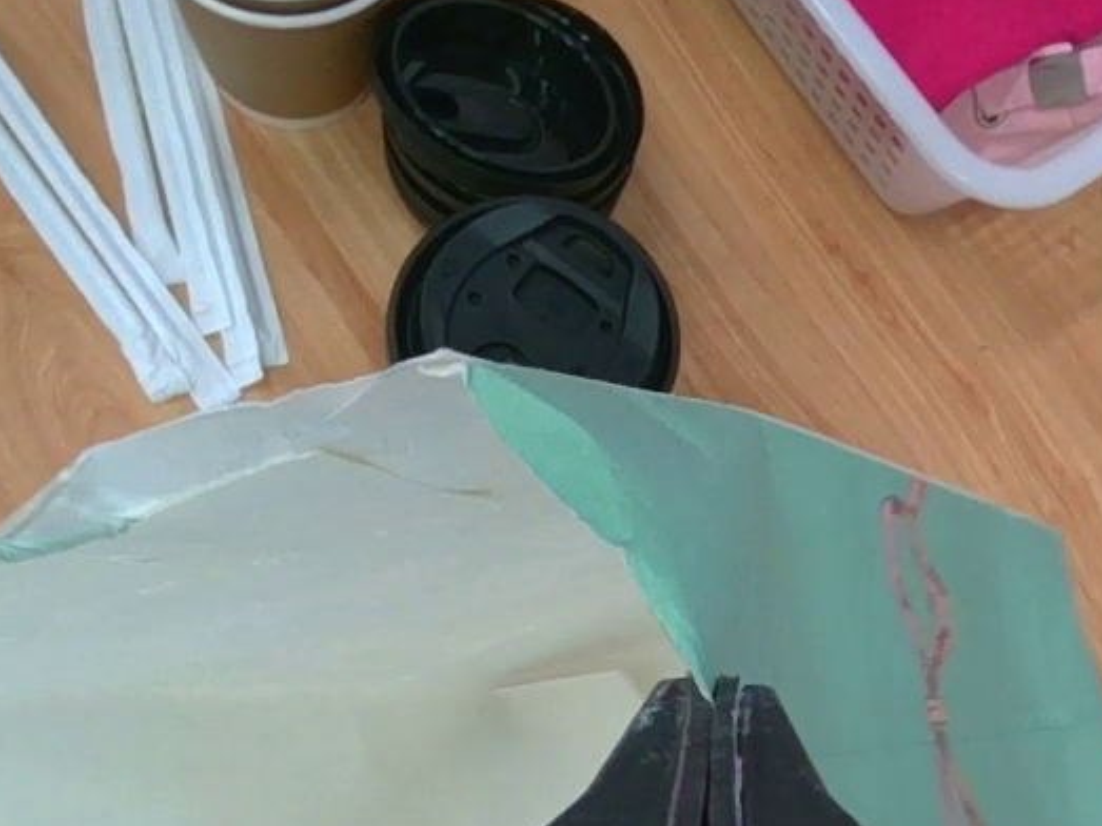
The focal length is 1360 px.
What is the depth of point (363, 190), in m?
0.507
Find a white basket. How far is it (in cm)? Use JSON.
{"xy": [898, 140], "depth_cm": 48.8}
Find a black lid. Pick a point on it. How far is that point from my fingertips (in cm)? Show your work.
Where the fingertips would meet: pixel (701, 716), depth ~ 14.9 cm
Black lid: pixel (532, 287), depth ~ 40.7 cm
Ahead = object depth - fingertip depth = 40.7 - 14.9 = 25.8 cm
Right of the fingertips ~ -5.2 cm
Down from the fingertips ~ -9.8 cm
Straight-line distance = sqrt(ahead**2 + right**2 + down**2) = sqrt(25.8**2 + (-5.2)**2 + (-9.8)**2) = 28.1 cm
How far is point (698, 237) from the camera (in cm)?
53.4
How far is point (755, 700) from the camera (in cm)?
13.9
